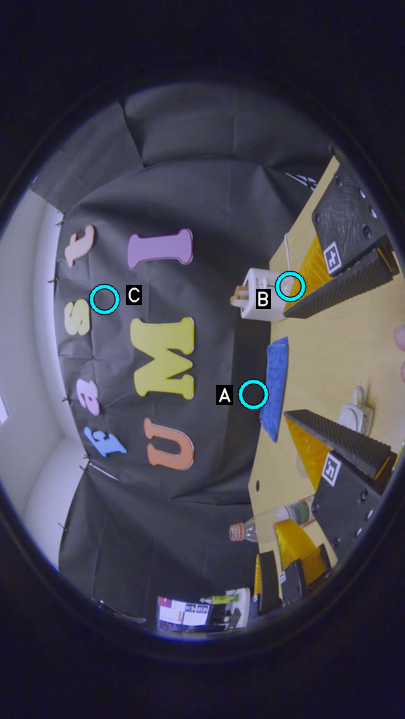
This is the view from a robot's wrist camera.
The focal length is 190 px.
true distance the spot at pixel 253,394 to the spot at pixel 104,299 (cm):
89.4
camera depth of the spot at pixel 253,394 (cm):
77.2
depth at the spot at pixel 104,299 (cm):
73.5
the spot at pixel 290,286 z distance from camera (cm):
43.4
